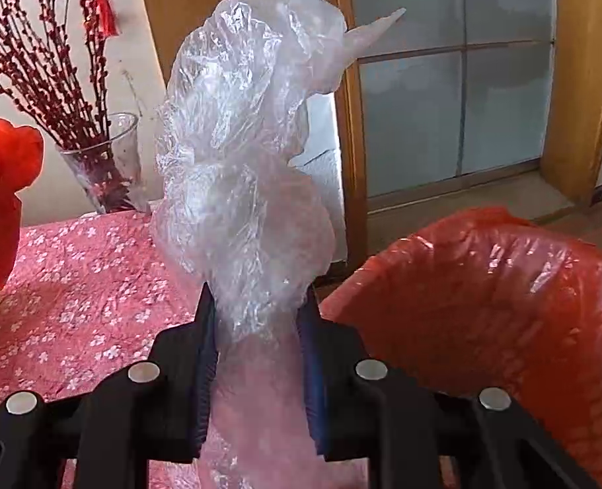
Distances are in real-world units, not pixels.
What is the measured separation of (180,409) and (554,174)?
68.93 inches

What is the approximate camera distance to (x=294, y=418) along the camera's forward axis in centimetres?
10.2

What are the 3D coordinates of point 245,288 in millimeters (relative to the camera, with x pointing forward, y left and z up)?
(93, 13, -10)

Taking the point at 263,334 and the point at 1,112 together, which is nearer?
the point at 263,334

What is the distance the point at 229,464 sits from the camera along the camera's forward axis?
0.321 ft

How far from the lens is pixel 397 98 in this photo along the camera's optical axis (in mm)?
1237

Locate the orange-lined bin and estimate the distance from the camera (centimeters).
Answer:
(524, 311), 32.5 centimeters

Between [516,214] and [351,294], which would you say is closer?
[351,294]

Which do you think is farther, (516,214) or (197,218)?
(516,214)

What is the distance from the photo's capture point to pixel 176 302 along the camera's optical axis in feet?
0.997

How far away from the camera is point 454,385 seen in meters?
0.387

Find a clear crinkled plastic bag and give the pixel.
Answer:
(246, 199)

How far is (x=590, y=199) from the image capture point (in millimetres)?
1291

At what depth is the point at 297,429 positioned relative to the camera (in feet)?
0.334

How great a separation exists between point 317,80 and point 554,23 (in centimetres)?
158.6

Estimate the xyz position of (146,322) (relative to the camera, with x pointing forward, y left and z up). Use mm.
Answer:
(291, 116, -62)

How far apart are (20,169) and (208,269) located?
166mm

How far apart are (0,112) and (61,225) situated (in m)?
0.628

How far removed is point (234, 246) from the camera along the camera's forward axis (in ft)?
0.307
